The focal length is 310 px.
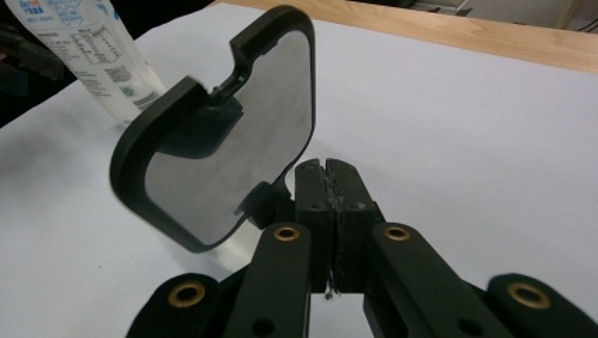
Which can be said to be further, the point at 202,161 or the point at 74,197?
the point at 74,197

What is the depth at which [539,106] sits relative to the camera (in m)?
0.233

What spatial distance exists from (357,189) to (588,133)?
0.221 metres

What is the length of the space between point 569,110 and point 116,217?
1.233ft

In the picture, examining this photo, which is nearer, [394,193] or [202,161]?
[202,161]

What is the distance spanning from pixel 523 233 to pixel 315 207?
168mm

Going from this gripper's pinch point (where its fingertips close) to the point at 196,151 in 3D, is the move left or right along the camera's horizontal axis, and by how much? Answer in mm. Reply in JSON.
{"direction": "left", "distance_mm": 31}

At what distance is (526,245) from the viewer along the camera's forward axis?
17.8 centimetres

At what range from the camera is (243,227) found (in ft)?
0.767

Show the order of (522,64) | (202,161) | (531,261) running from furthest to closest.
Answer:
(522,64) > (531,261) > (202,161)

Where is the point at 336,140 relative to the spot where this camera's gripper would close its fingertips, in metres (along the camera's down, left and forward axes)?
(-0.031, -0.024, 0.152)

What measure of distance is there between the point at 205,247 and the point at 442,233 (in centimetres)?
15.0

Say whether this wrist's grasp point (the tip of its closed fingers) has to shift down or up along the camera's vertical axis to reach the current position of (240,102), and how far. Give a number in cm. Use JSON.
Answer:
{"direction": "up", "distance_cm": 2.2}

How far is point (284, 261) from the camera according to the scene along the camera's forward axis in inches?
2.51

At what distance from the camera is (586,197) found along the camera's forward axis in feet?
0.610

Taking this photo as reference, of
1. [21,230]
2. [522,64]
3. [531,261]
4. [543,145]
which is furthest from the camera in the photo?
[21,230]

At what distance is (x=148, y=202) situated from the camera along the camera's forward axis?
7.8 centimetres

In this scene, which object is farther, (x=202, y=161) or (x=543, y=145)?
(x=543, y=145)

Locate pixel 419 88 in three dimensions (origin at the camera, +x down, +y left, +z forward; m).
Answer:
(-0.073, -0.110, 0.277)

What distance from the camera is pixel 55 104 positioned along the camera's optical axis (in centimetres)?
43.2

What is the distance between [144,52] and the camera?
462 millimetres

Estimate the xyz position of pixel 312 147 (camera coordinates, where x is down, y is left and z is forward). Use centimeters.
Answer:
(-1.9, -1.2, 26.6)

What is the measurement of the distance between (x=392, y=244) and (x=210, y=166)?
0.174 ft

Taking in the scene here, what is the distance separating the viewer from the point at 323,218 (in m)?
0.081

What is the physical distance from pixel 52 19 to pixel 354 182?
292 mm

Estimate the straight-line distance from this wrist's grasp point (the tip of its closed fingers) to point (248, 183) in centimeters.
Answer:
2.7

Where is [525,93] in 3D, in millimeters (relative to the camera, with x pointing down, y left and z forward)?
(-60, -182, 244)
